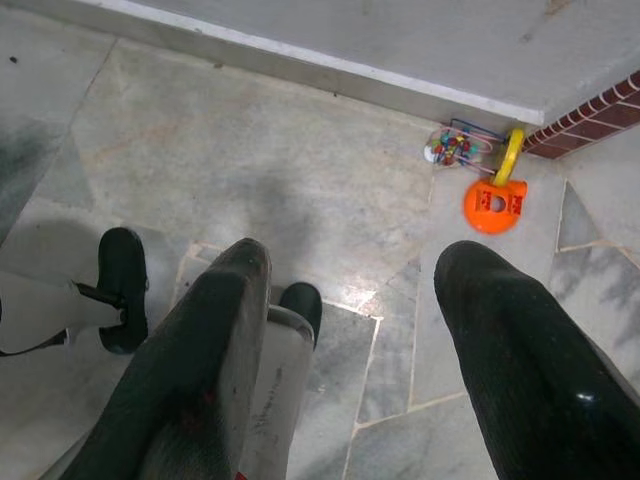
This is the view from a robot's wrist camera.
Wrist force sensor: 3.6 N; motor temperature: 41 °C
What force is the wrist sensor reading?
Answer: The wrist force sensor reads 3.6 N.
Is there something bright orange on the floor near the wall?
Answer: Yes, there is a bright orange object on the floor near the wall.
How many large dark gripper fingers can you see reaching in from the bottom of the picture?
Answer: There are two large dark gripper fingers.
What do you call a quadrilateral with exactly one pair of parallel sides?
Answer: It is called a trapezoid, or a trapezium in British English.
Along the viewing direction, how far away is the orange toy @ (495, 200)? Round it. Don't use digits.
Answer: Sixty-one centimetres
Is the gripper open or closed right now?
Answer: It is open.
